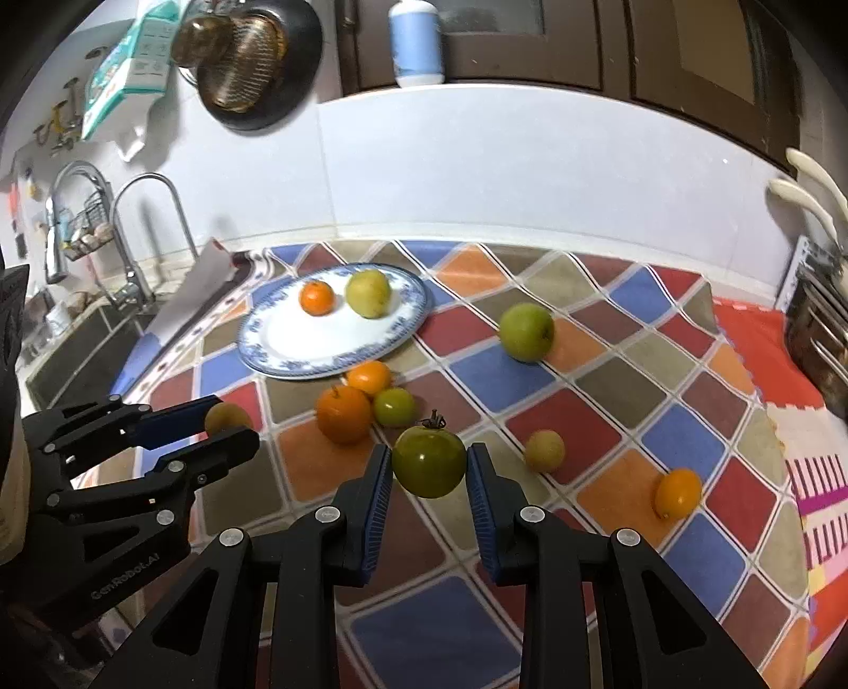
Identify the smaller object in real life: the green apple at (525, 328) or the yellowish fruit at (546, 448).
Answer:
yellowish fruit
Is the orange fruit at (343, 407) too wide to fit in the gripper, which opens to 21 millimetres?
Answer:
Yes.
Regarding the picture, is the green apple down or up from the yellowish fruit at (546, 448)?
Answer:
up
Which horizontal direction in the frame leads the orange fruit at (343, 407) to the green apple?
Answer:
right
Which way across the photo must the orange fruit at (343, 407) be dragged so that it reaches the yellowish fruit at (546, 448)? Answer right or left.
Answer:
right
